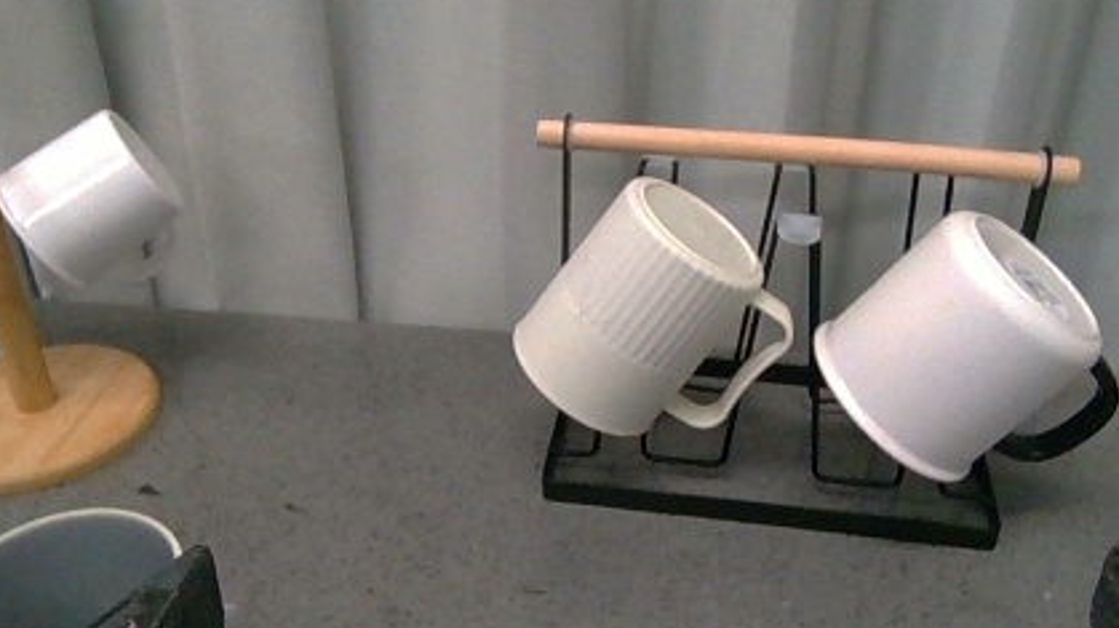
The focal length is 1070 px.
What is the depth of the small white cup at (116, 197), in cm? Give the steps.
Actual size ~ 7.5 cm
Endpoints: (31, 247), (164, 169)
Size in pixels = sqrt((164 - 31)**2 + (247 - 169)**2) = 154 px
Depth = focal length * actual size / size in pixels = 1070 * 7.5 / 154 = 52.1 cm
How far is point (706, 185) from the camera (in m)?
0.545
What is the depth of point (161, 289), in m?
0.716
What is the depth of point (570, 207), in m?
0.528
